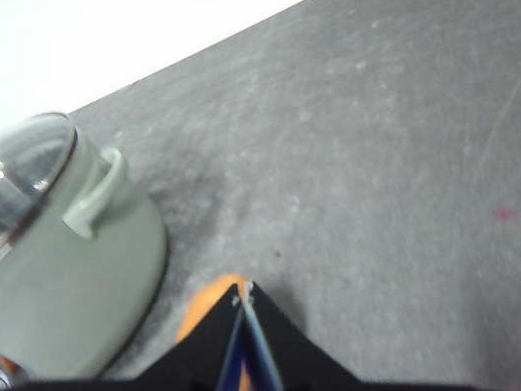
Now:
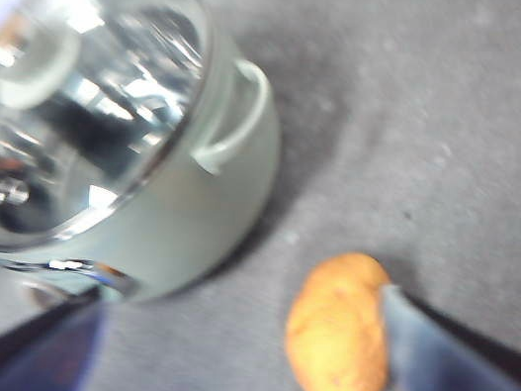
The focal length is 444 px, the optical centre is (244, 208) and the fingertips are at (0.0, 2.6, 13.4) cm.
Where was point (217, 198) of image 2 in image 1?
[97, 263]
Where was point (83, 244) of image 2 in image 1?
out of view
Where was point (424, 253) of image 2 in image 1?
[296, 276]
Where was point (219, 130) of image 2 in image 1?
[83, 196]
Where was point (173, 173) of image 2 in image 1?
[41, 236]
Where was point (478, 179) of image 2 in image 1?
[323, 209]
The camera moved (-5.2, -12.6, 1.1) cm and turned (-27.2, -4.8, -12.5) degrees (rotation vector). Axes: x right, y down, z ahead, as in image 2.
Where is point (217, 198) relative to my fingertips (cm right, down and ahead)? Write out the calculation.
In image 1: (97, 263)
Lens distortion: small
Corrected for the turn = (97, 263) rotated by (27.2, 4.8, 12.5) degrees = (144, 16)
Shift in y = 16 - 198 = -182 px
Pixels from centre = 16 - 208 = -192 px
Depth = (focal length * move down - pixels from centre * move ahead) / shift = (444 * (-12.6) - (-192) * 1.1) / (-182) = (-5594.4 - (-211.2)) / (-182) = -5383.2 / (-182) = 29.6 cm
Right of the camera = (x - centre x) * depth / focal length = (217 - 244) * 29.6 / 444 = -1.8 cm
Down from the camera = (y - centre y) * depth / focal length = (198 - 208) * 29.6 / 444 = -0.7 cm
From the fingertips = (right, down, depth) - fingertips = (-1.8, -0.7, 29.6) - (0.0, 2.6, 13.4) = (-1.8, -3.3, 16.2) cm
If I closed now, would that point be between the fingertips? no
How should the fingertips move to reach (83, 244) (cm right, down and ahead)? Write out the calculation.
In image 1: out of view, so can't triangulate
Depth by eye: about 27.2 cm
Right of the camera = (x - centre x) * depth / focal length = (83 - 244) * 27.2 / 444 = -9.9 cm
Down from the camera = (y - centre y) * depth / focal length = (244 - 208) * 27.2 / 444 = 2.2 cm
From the fingertips = (right, down, depth) - fingertips = (-9.9, 2.2, 27.2) - (0.0, 2.6, 13.4) = (-9.9, -0.4, 13.8) cm
If I closed now, would that point be between the fingertips? no
